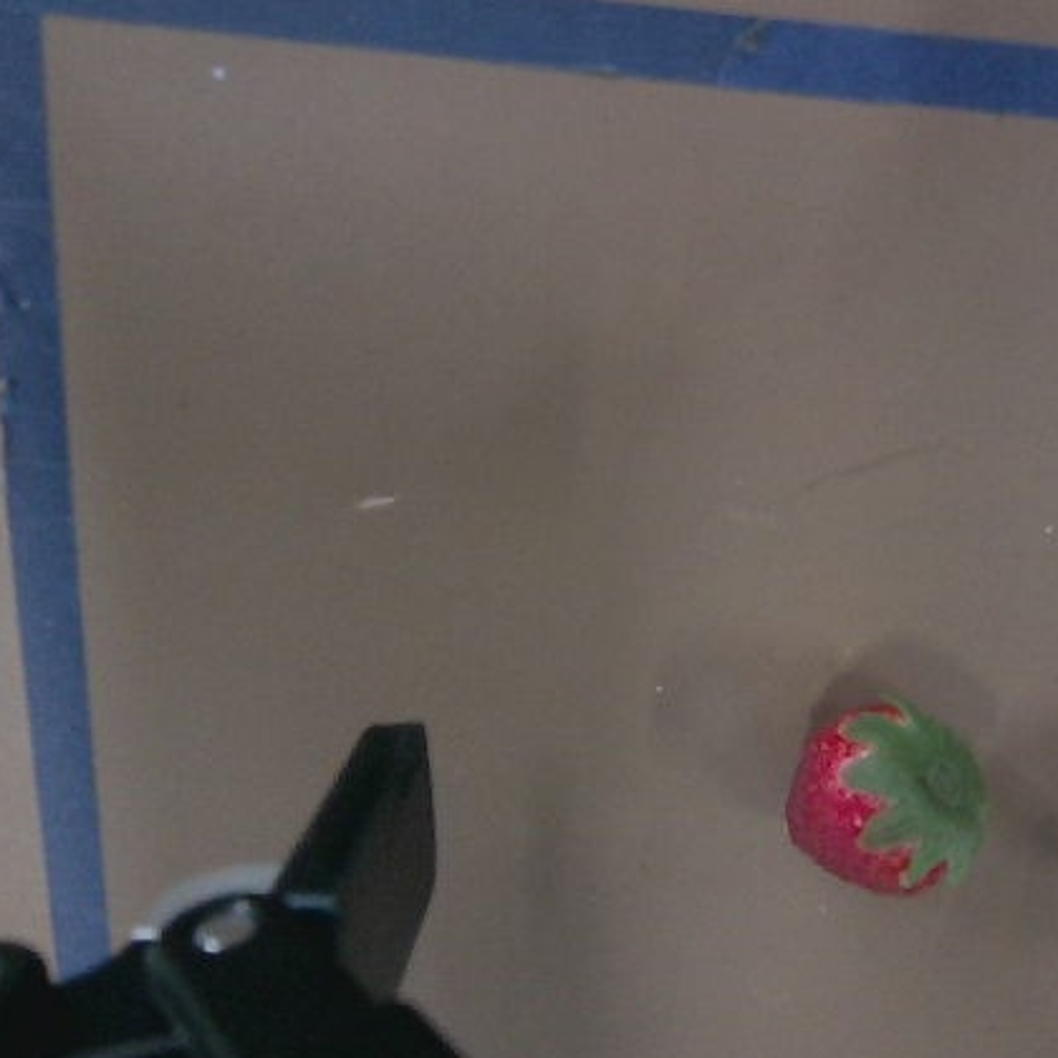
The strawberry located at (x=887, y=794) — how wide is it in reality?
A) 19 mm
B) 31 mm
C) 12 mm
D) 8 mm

B) 31 mm

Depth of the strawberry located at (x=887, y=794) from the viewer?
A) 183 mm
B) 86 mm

A) 183 mm

